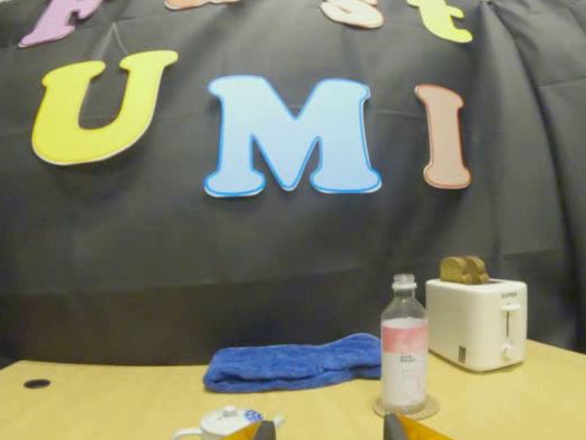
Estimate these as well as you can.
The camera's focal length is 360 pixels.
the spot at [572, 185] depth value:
72.7 cm
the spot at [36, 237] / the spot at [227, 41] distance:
69.2 cm
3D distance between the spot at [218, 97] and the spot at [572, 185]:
91.6 cm
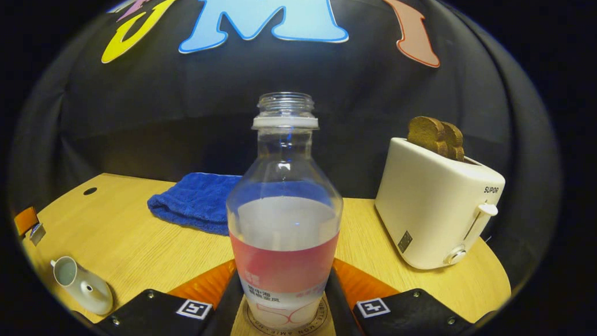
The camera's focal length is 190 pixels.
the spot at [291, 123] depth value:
7.3 cm
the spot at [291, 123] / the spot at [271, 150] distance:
1.5 cm
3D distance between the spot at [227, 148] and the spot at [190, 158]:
10.0 cm
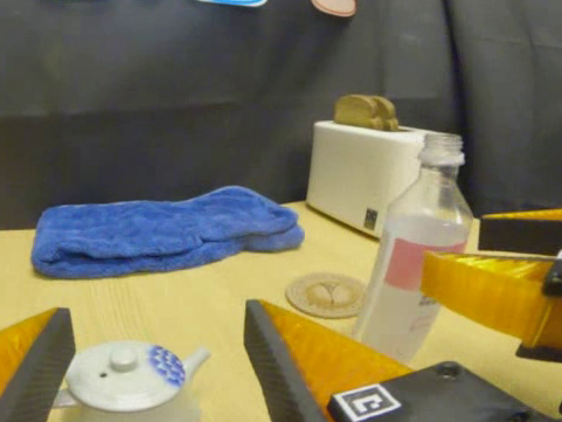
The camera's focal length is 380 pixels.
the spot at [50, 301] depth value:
31.0 cm
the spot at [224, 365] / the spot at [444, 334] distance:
20.9 cm
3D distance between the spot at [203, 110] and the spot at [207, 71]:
7.0 cm
